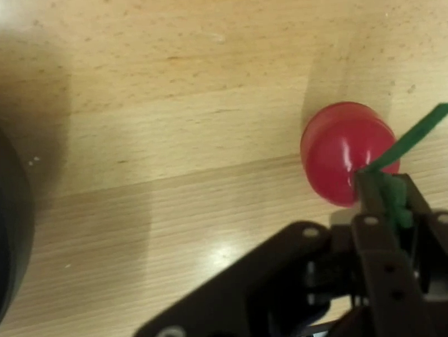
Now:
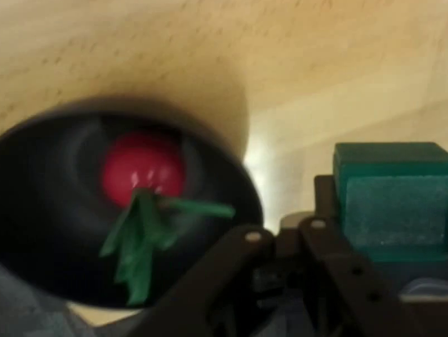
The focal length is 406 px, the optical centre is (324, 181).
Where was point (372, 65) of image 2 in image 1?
[253, 73]
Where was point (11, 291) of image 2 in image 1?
out of view
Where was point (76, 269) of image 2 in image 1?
out of view
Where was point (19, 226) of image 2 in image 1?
out of view
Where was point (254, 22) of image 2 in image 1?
out of view
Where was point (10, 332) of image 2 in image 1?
out of view
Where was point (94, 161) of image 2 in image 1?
out of view
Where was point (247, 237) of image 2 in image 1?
on the gripper
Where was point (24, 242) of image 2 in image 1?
out of view
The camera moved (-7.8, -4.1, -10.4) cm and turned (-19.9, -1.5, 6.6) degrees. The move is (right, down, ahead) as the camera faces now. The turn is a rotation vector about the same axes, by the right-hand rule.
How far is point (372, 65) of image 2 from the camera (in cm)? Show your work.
In image 1: (253, 73)
Lens distortion: small
Without the rotation = (253, 73) rotated by (19.9, 1.5, -6.6) degrees = (230, -89)
Shift in y = -89 − 65 = -154 px
Pixels from centre = -89 − 181 = -270 px
Depth = (focal length × move down − pixels from centre × move ahead) ÷ shift = (406 × (-4.1) − (-270) × (-10.4)) ÷ (-154) = (-1664.6 − 2808) ÷ (-154) = -4472.6 ÷ (-154) = 29.0 cm
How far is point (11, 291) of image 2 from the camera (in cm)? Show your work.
In image 1: out of view, so can't triangulate
Depth ≈ 148.0 cm
